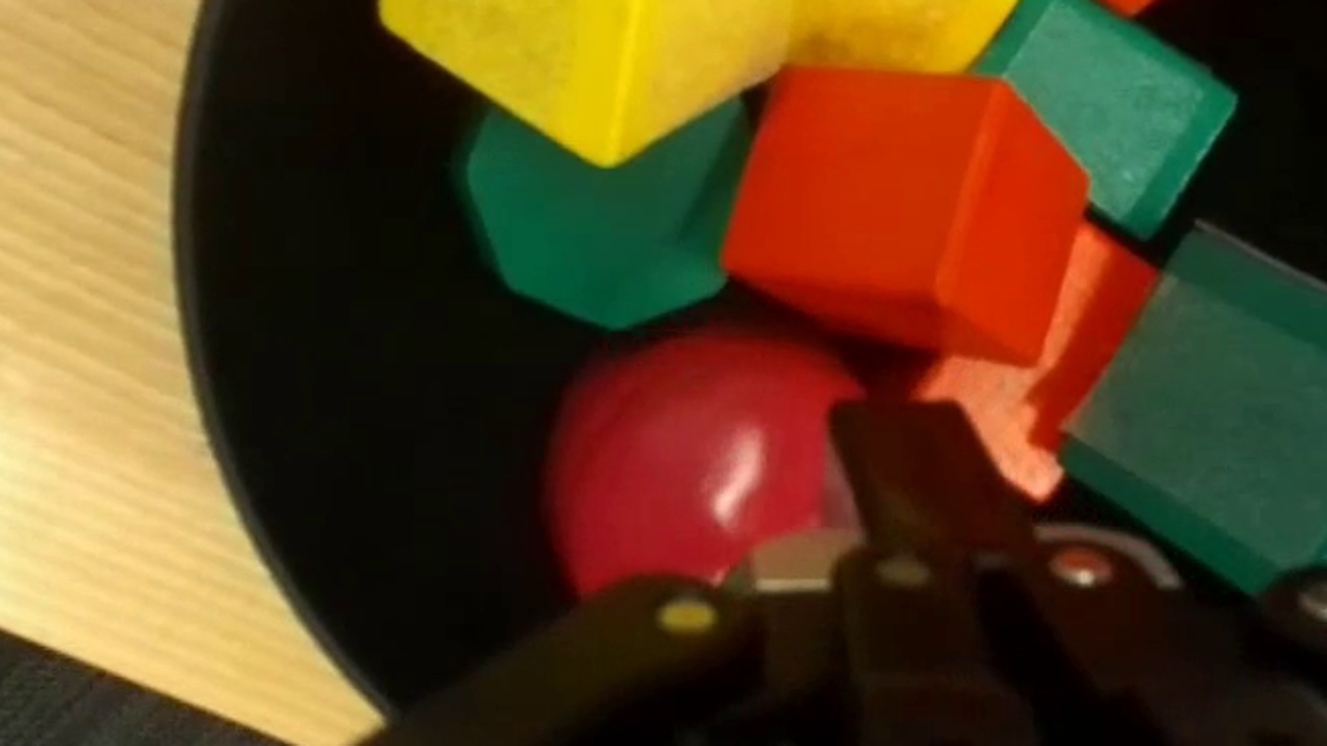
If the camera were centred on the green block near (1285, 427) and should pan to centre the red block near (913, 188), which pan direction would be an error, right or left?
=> Right.
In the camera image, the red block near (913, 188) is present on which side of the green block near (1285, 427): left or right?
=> Left.
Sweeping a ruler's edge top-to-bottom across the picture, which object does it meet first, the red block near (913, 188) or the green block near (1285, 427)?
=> The red block.
